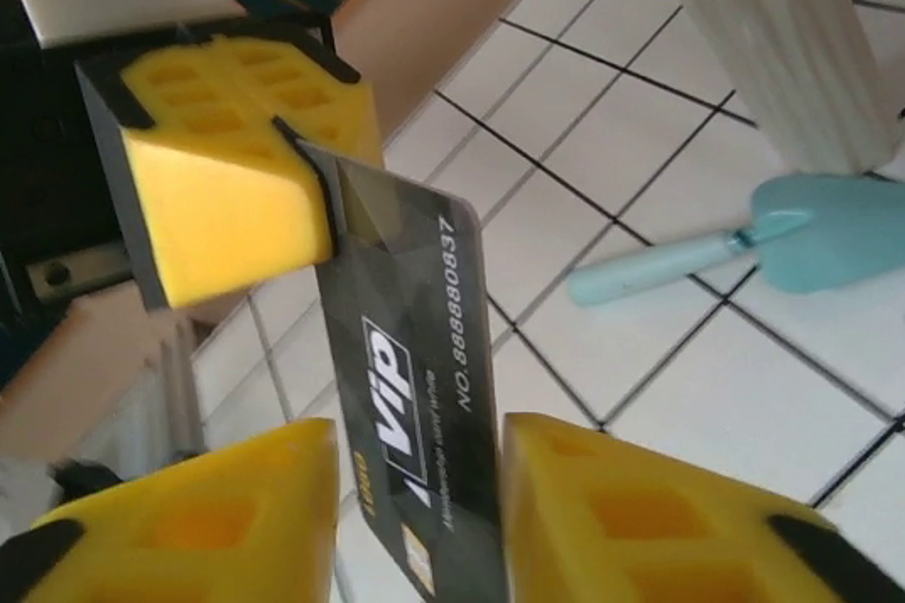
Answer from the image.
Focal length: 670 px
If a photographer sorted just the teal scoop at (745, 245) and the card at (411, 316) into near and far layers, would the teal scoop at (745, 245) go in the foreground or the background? the background
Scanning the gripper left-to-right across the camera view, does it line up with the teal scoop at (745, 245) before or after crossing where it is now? after
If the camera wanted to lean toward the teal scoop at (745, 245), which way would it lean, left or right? right
